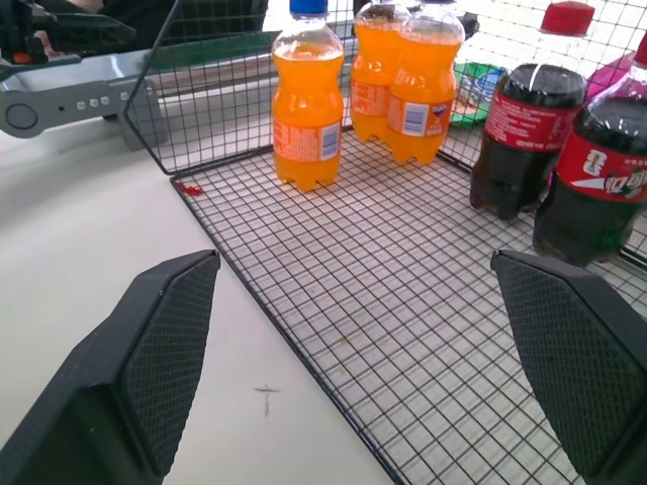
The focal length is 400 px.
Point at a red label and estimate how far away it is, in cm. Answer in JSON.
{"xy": [518, 125], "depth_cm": 28.7}
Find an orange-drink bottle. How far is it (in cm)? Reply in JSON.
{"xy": [432, 35], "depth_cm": 34.1}
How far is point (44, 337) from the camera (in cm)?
24.5
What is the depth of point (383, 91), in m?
0.406
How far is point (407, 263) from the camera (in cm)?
30.4
